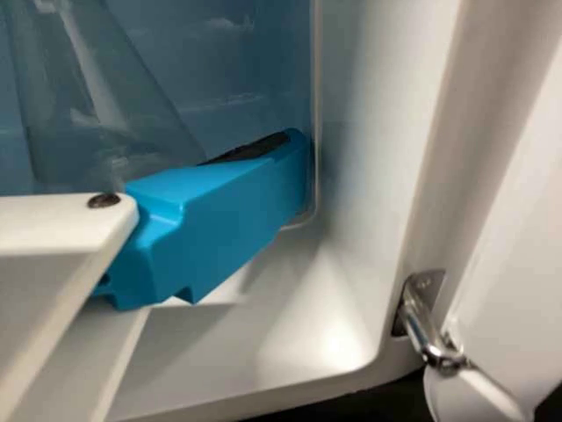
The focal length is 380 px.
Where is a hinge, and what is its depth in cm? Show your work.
Pixel: (435, 347)
Edges: (411, 274), (436, 368)
Apparent span = √((436 - 411)² + (368 - 274)²) = 97 px
Actual span ≈ 2.9 cm
Depth = focal length × actual span / apparent span = 380 × 2.9 / 97 = 11.4 cm
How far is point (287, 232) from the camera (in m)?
0.19
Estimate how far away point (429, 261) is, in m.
0.10
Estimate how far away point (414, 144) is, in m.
0.09
